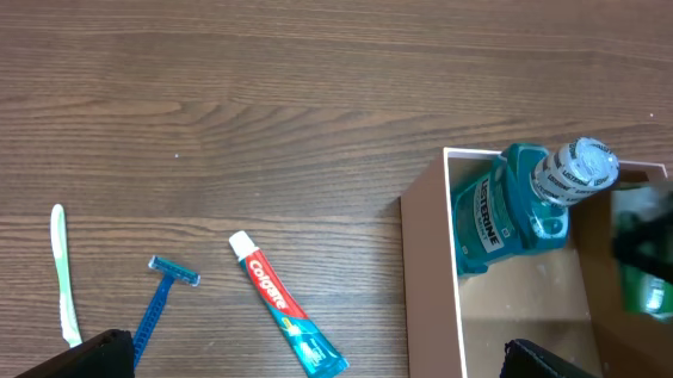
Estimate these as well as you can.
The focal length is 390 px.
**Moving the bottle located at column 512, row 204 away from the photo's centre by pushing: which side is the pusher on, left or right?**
Left.

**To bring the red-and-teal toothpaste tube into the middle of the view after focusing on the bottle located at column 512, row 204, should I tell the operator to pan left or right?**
Left.

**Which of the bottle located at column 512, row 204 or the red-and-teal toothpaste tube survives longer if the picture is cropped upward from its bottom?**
The bottle.

